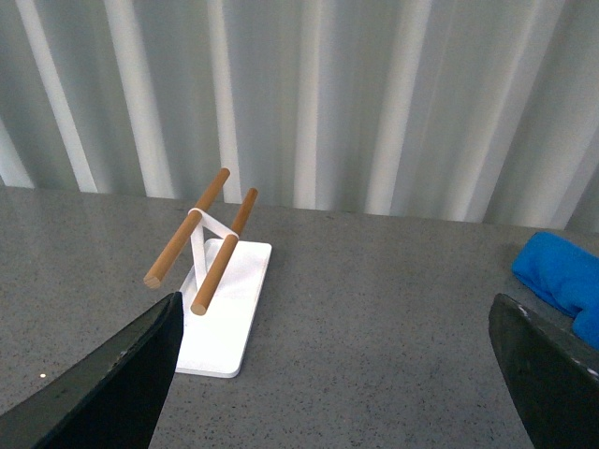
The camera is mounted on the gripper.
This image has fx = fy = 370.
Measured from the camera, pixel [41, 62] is 59.0 centimetres away.
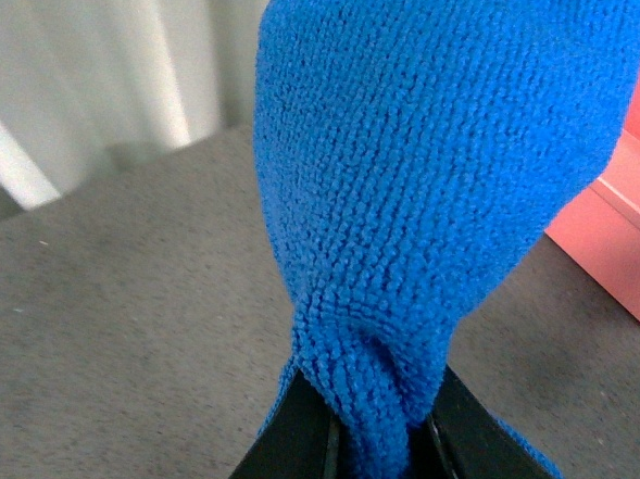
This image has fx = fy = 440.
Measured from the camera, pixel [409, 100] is 7.6 centimetres away.
